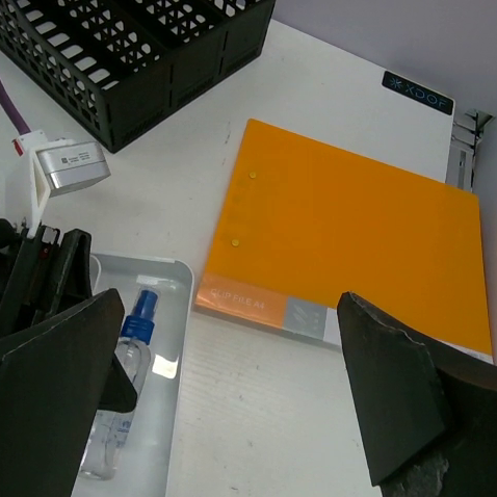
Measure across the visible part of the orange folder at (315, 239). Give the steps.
Real size ≈ 31.5 cm
Edges: (221, 211), (485, 291)
Apparent size = √((485 − 221)² + (291 − 211)²) = 276 px
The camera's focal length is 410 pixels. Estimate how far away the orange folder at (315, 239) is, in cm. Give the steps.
Depth = focal length × real size ÷ apparent size = 410 × 31.5 ÷ 276 = 46.8 cm
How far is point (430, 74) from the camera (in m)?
0.580
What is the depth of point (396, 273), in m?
0.443
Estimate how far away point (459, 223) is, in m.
0.495
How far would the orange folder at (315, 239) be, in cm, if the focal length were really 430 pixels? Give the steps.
Depth = focal length × real size ÷ apparent size = 430 × 31.5 ÷ 276 = 49.1 cm
